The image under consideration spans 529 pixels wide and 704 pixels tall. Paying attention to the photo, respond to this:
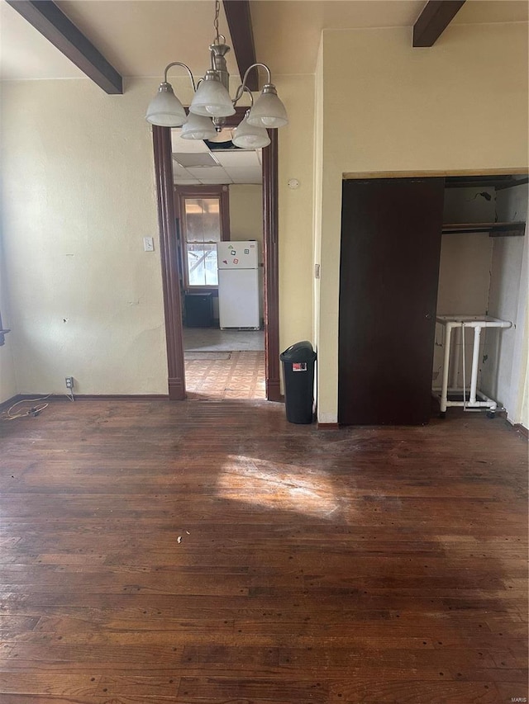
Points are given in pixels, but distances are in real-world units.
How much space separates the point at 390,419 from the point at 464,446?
22.4 inches

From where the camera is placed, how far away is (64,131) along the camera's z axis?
381 cm

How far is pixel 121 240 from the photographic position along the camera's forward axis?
13.1ft

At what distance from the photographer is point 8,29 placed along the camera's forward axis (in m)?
2.87

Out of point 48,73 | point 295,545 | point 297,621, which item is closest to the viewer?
point 297,621

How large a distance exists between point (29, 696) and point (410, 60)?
3835 mm

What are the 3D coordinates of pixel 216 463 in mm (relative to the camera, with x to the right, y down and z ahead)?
(-320, 751, 3002)

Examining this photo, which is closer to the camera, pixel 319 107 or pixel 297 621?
pixel 297 621

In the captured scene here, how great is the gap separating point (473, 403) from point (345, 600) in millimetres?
2343

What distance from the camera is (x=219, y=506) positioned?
2.50 meters

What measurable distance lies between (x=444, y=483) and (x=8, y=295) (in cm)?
394

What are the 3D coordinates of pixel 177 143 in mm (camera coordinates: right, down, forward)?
(-1001, -2401, 5121)

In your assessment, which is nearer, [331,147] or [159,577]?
[159,577]

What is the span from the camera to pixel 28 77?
369cm

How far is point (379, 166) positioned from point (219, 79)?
4.62 feet

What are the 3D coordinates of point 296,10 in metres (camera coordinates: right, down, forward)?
(0.19, -2.05, 2.67)

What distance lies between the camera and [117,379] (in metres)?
4.25

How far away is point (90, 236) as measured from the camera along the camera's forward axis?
3992 millimetres

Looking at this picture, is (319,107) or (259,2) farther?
(319,107)

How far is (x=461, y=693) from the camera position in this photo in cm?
145

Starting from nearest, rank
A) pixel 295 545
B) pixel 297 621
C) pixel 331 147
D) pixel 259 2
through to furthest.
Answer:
pixel 297 621, pixel 295 545, pixel 259 2, pixel 331 147

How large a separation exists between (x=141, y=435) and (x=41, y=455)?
0.71m

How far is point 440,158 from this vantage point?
120 inches
